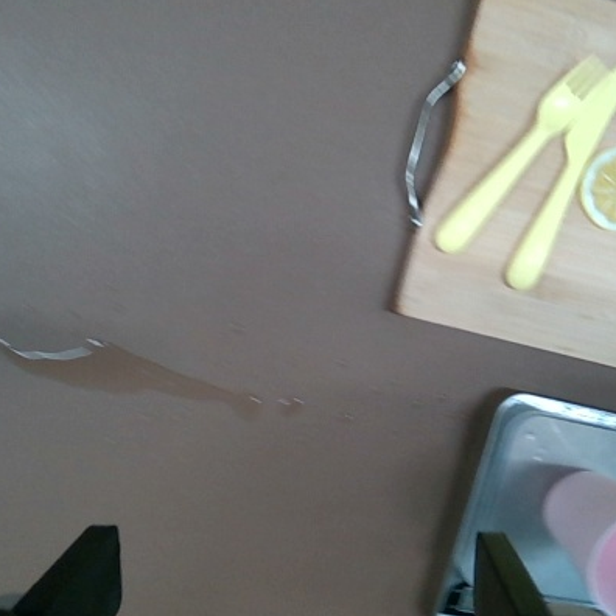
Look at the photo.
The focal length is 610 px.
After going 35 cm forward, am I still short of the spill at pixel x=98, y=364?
No.
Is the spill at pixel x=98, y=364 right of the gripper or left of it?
left
